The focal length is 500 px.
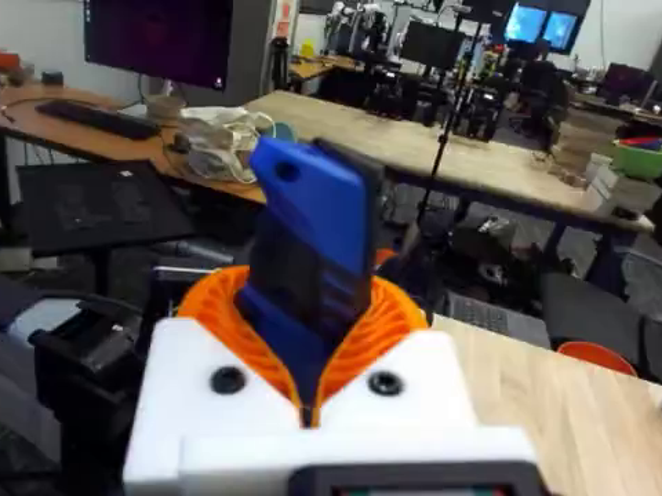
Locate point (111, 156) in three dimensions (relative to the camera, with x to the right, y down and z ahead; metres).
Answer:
(-0.626, -0.262, 1.391)

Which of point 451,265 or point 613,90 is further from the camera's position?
point 613,90

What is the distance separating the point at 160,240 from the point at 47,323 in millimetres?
505

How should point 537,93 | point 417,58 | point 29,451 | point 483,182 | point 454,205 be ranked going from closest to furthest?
point 29,451
point 483,182
point 454,205
point 417,58
point 537,93

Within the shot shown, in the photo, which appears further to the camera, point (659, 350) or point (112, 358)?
point (659, 350)

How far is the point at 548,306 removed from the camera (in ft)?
5.147

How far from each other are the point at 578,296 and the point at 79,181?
1494 millimetres

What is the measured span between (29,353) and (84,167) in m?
0.788

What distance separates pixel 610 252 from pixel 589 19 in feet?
14.941

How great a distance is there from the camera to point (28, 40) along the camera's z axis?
6.423ft

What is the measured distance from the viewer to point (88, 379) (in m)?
0.323

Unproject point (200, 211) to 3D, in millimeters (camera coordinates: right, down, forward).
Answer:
(-359, -101, 1363)

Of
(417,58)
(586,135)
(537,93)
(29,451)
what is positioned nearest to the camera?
(29,451)

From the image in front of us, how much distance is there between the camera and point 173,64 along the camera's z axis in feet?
5.468

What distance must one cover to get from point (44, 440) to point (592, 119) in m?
2.355

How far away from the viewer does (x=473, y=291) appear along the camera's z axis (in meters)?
2.203

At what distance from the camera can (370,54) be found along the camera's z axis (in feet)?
12.062

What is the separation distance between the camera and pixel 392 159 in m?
1.951

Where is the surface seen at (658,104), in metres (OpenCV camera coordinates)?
(3.167, -1.404, 5.110)

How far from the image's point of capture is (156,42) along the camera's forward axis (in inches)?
65.06

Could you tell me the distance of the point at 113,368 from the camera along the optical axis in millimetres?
330

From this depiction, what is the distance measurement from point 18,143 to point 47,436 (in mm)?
2182

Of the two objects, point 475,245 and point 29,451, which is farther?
point 475,245
